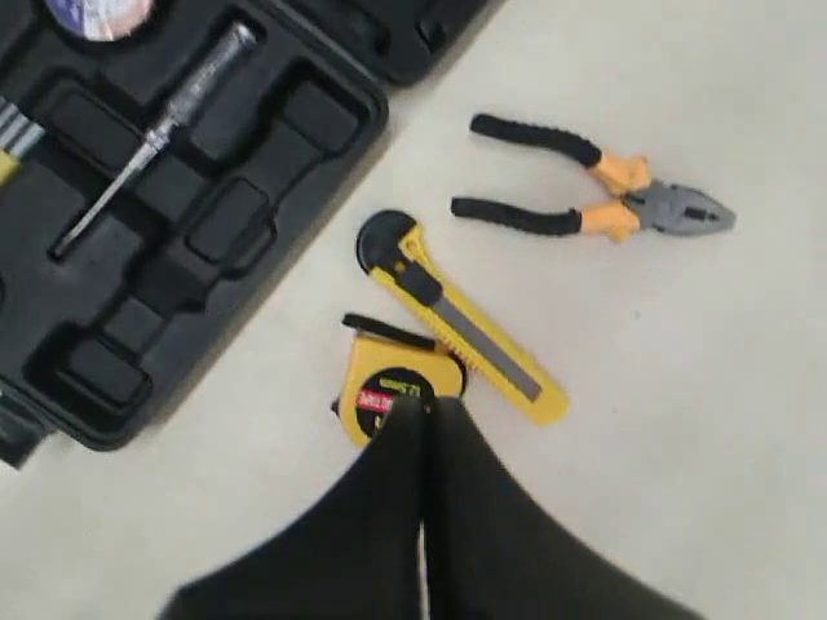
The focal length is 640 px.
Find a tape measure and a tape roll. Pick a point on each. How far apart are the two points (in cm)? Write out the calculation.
Tape measure: pixel (397, 362), depth: about 31.5 cm
Tape roll: pixel (105, 25), depth: about 29.0 cm
Gap in the image plane: about 20.3 cm
Depth gap = 31.5 - 29.0 = 2.5 cm
Distance = sqrt(gap in the image plane^2 + depth gap^2) = sqrt(20.3^2 + 2.5^2) = 20.5 cm
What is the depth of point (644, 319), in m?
0.343
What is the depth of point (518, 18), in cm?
32.8
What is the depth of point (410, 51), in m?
0.319
